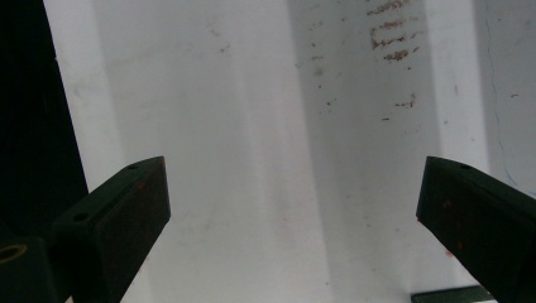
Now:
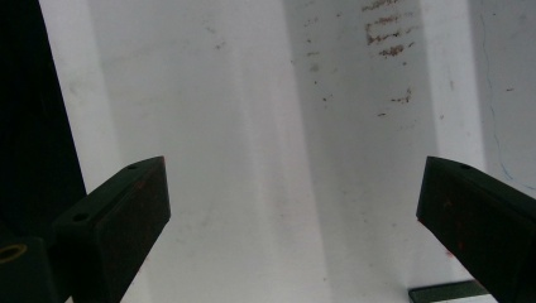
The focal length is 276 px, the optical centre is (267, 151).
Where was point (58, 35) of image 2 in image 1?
[63, 37]
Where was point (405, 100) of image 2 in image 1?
[409, 105]
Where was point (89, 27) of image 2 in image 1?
[93, 29]
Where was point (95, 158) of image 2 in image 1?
[98, 160]
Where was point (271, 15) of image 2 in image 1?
[275, 19]
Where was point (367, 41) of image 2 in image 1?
[371, 45]
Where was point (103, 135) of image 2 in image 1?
[106, 137]
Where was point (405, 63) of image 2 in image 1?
[409, 68]
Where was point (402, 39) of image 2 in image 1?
[407, 44]
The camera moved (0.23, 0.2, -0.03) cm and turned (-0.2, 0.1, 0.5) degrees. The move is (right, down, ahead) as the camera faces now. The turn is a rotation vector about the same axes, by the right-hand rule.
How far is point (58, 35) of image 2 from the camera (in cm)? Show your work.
Match in image 1: (63, 37)
Lens distortion: small
Without the rotation = (63, 37) rotated by (0.2, -0.1, -0.5) degrees = (61, 38)
Disparity in x = 61 − 58 = 3 px, too small to triangulate
Depth by eye ≈ 20.9 cm
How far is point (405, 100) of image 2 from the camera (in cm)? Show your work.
Match in image 1: (409, 105)
Lens distortion: small
Without the rotation = (409, 105) rotated by (0.2, -0.1, -0.5) degrees = (408, 103)
Disparity in x = 408 − 405 = 3 px, too small to triangulate
Depth by eye ≈ 20.4 cm
